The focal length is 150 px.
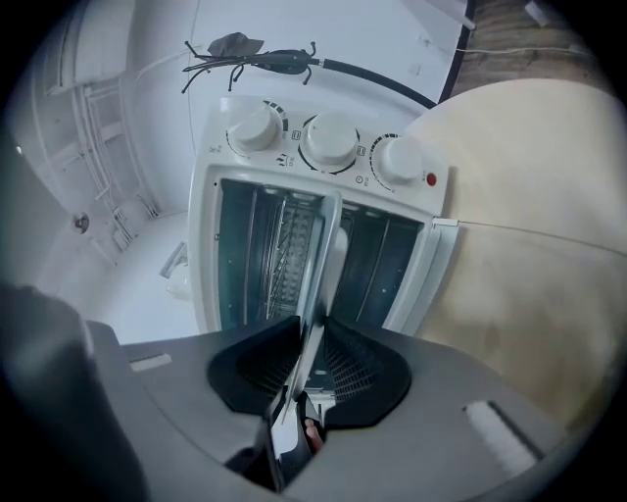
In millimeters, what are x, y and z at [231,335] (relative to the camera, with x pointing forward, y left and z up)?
(63, 42, -45)

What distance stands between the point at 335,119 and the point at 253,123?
0.059 meters

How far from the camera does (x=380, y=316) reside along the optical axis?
0.190 m

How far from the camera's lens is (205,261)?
12.5 cm

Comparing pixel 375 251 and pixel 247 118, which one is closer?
pixel 247 118

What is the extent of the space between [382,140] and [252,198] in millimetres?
153

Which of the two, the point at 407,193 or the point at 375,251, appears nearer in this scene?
the point at 407,193

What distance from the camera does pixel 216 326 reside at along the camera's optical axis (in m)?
0.149

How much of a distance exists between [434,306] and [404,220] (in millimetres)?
103

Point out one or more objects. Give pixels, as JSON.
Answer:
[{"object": "wire rack", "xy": [288, 243]}]

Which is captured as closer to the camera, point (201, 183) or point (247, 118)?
point (247, 118)

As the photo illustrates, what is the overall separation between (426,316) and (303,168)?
0.200m

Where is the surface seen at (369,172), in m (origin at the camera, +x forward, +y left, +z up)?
(0.111, -0.045, 0.062)

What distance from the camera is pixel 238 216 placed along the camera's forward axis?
0.156 meters

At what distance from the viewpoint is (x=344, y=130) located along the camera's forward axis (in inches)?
3.49

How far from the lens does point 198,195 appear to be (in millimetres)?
107

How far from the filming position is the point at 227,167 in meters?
0.105

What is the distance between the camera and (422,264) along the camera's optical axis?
0.448 feet
